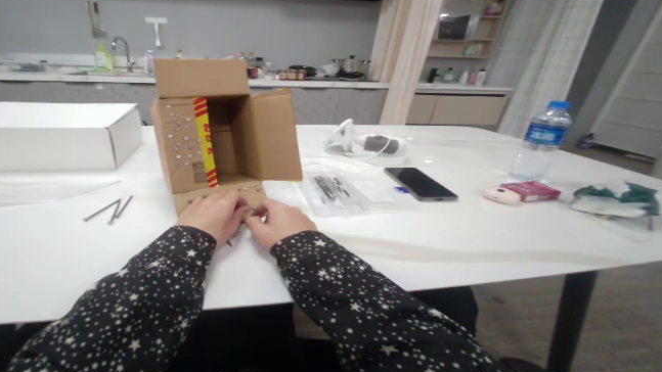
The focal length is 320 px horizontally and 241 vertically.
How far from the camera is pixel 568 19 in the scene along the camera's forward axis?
2568 millimetres

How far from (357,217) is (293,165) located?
153 millimetres

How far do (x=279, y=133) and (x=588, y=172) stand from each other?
2.433 ft

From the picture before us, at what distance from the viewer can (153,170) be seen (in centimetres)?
66.3

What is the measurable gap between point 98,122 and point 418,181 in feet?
2.300

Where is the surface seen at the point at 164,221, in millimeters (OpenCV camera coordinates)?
(-267, 76, 495)

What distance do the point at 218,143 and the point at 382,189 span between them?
1.186 ft

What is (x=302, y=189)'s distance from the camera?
64.0 cm

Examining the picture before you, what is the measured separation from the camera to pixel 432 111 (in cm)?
324.9

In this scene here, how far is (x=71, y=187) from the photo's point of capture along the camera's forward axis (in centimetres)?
54.4

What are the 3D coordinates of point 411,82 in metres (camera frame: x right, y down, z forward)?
(0.562, -0.985, 2.288)

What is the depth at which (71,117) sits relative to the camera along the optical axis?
1.876ft

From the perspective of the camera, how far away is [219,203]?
1.402 ft

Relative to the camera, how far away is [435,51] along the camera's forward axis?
9.628 ft

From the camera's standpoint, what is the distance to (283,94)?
478 mm

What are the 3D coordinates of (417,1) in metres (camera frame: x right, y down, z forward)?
(0.573, -1.618, 2.020)

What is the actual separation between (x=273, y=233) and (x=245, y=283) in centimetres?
8.0
